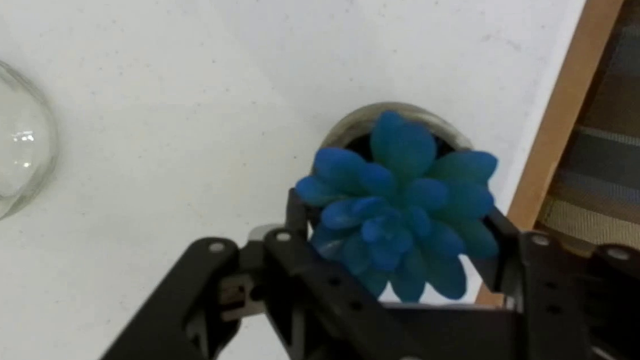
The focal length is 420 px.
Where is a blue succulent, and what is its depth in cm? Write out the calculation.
Location: (407, 202)
Edge pixels: (313, 172), (496, 253)
Apparent span = sqrt((496 - 313)^2 + (253 - 172)^2) = 200 px
Real span: about 6.4 cm
Distance = focal length * real span / apparent span = 420 * 6.4 / 200 = 13.4 cm
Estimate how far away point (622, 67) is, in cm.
21.8
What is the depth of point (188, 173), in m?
0.21
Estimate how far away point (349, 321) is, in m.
0.08
